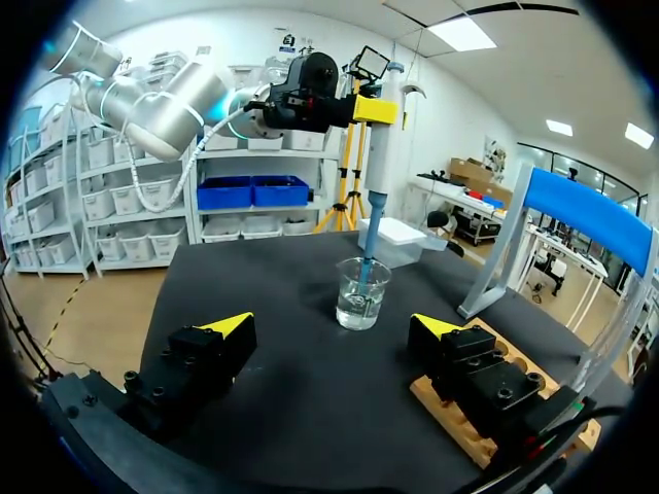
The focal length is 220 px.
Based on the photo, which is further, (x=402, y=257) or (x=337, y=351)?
(x=402, y=257)

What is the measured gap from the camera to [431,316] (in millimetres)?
306

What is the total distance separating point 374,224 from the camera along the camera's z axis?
0.239 meters

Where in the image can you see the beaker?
(362,293)

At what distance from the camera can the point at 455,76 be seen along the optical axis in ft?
7.536

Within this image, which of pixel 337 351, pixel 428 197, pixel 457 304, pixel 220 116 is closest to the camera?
pixel 337 351

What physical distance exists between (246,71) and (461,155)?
10.857ft

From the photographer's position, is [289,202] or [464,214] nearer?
[289,202]

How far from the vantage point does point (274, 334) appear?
253mm

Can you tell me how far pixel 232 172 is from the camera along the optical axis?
6.058 feet

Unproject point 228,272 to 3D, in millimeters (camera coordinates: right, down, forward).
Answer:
(-194, 59, 364)

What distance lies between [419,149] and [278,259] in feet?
9.162

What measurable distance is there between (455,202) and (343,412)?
2.092 metres

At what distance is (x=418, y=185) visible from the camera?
7.265 ft

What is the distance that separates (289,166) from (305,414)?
212.9 centimetres

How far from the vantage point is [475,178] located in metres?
2.749

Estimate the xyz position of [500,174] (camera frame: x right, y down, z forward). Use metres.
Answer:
(3.733, -1.468, 3.631)

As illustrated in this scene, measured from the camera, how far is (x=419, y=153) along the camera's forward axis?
8.571ft
